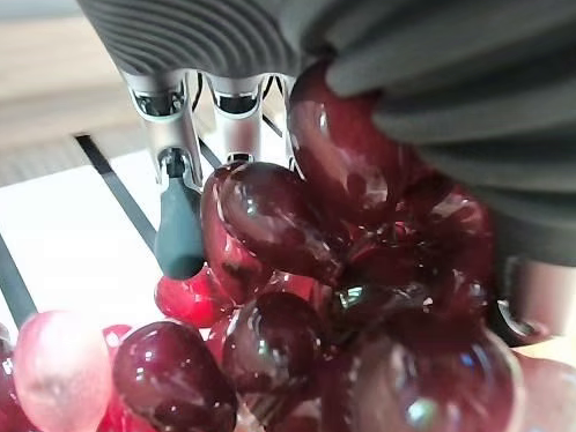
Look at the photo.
- What's the as-the-crow-flies distance from the surface at (130, 400) to the surface at (558, 401)?
- About 83 millimetres, straight-line.
- Need depth of the surface at (560, 415) from the camera.
- It's 69 millimetres away.
- camera-to-surface at (244, 246) minus camera-to-surface at (410, 359)?
- Around 21 millimetres deeper.
- By how much does the camera's distance to the surface at (541, 352) exceed its distance to the surface at (558, 401)?
- 22 millimetres more distance.
- For this image, is the surface at (130, 400) less than 40 millimetres away from the camera? Write 1 for yes and 0 for no.
- 0
- Give an estimate of the distance between the surface at (319, 162) and the surface at (560, 415).
- About 70 millimetres apart.
- Determine whether the surface at (319, 162) is located at a distance greater than 100 millimetres from the camera. Write 1 for yes and 0 for no.
- 0
